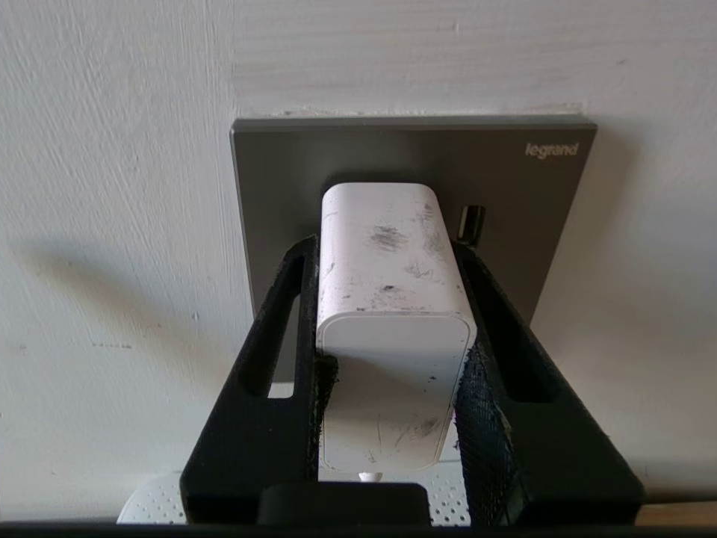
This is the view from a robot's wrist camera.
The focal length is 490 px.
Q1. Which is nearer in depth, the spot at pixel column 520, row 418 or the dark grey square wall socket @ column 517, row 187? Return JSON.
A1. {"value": "spot at pixel column 520, row 418"}

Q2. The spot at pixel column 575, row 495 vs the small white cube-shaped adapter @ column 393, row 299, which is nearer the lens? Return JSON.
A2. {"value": "spot at pixel column 575, row 495"}

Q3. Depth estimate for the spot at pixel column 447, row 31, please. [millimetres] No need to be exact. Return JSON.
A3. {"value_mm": 109}

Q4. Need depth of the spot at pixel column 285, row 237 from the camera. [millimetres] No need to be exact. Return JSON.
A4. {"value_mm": 125}

